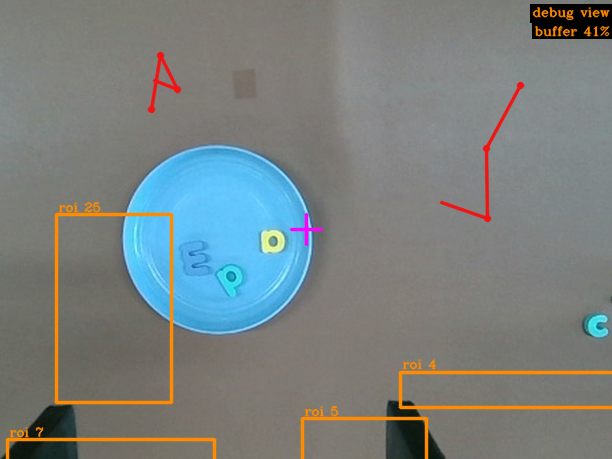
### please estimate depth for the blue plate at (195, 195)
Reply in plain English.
The camera is separated from the blue plate at (195, 195) by 0.551 m.

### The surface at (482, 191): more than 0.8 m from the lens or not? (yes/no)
No.

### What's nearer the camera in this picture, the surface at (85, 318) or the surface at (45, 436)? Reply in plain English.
Checking the surface at (85, 318) against the surface at (45, 436), the one with less depth is the surface at (45, 436).

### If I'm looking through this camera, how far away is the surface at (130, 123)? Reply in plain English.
The camera sees the surface at (130, 123) at a depth of 0.546 m.

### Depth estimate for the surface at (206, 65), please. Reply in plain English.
The camera is separated from the surface at (206, 65) by 0.544 m.

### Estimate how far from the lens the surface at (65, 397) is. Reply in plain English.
From the viewpoint of this photo, the surface at (65, 397) is 0.573 m away.

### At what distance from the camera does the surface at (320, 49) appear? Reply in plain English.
The camera sees the surface at (320, 49) at a depth of 0.549 m.

